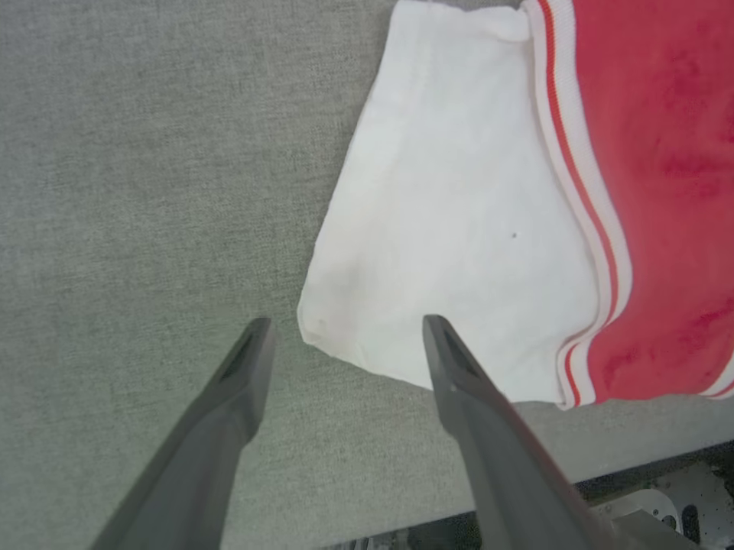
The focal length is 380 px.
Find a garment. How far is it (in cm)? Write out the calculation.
Pixel: (450, 239)
Opposite edges: (344, 162), (579, 229)
Size in the image = sqrt((579 - 344)^2 + (229 - 162)^2) = 244 px
True size ≈ 10.7 cm
Distance from the camera = focal length * true size / size in the image = 380 * 10.7 / 244 = 16.7 cm
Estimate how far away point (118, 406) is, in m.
0.146
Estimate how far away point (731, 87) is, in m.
0.168
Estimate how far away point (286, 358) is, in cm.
15.6
